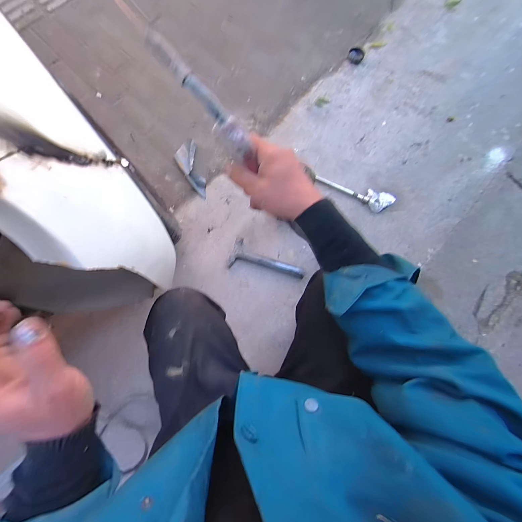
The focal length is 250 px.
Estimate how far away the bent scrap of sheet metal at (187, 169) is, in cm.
103.0
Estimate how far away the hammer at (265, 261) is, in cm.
91.9
